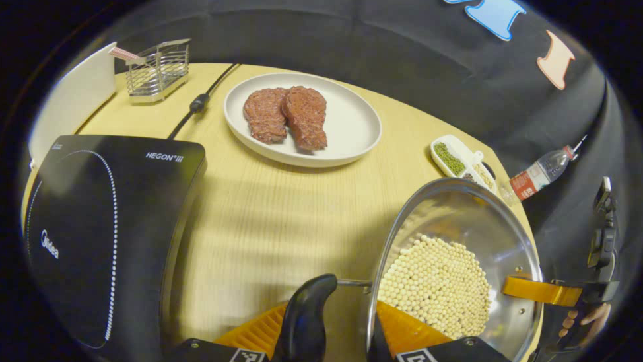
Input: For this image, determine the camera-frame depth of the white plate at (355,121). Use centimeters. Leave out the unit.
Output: 31.1
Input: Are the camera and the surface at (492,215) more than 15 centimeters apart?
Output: yes
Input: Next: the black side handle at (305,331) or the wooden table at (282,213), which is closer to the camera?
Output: black side handle
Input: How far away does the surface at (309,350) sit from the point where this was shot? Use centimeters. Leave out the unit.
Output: 6.8
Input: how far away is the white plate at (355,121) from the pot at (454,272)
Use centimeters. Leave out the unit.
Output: 27.3
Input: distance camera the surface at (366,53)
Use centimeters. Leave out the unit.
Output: 38.3
